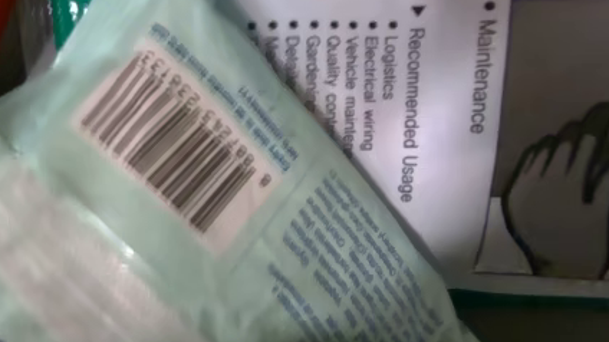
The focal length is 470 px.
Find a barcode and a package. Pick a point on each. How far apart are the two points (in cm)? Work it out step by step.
Barcode: at (152, 119), depth ≈ 7.6 cm
Package: at (142, 269), depth ≈ 7.4 cm
Offset across the image ≈ 2.4 cm
Depth offset = 7.6 − 7.4 = 0.2 cm
Total distance = √(offset across the image² + depth offset²) = √(2.4² + 0.2²) = 2.4 cm
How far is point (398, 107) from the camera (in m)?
0.08
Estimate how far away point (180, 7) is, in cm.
7.6
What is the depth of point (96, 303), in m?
0.07
